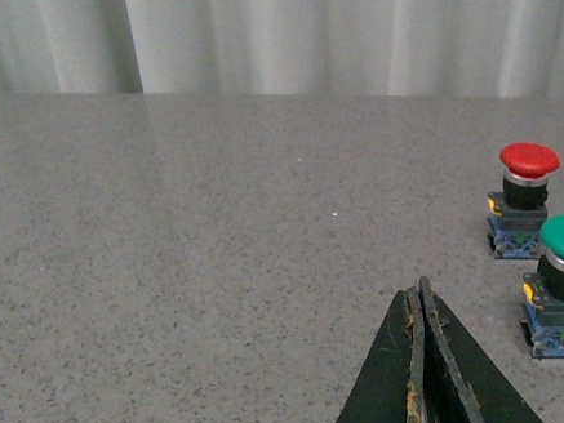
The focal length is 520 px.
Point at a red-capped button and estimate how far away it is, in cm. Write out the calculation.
Pixel: (531, 160)
Endpoints: (501, 161), (559, 161)
Size in pixels = 559 − 501 = 58 px
True size ≈ 3.7 cm
Depth = focal length × true size / size in pixels = 520 × 3.7 / 58 = 33.2 cm
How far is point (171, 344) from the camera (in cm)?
29.7
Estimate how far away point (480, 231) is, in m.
0.401
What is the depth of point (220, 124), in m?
0.598
